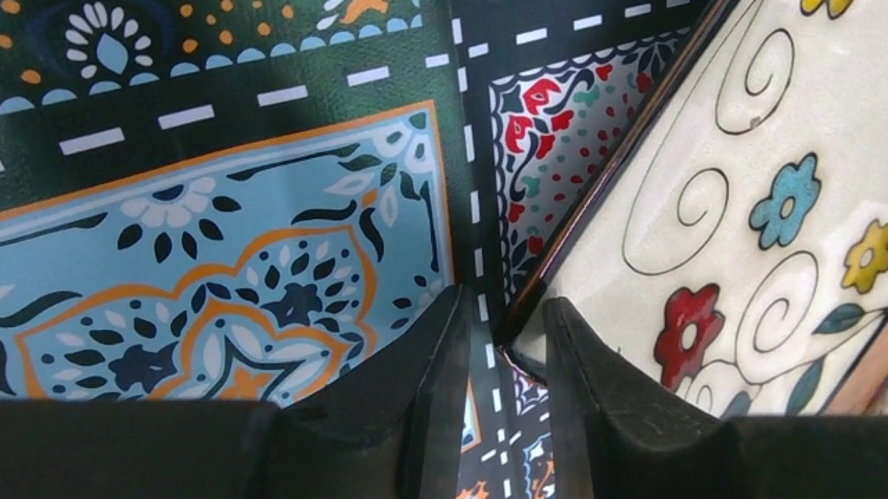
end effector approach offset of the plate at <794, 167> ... 5.8 centimeters
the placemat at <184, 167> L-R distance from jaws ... left 5.6 centimeters
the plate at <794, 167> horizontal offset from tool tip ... right 9.2 centimeters
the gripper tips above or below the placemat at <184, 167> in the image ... below
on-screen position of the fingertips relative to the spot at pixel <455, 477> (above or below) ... above
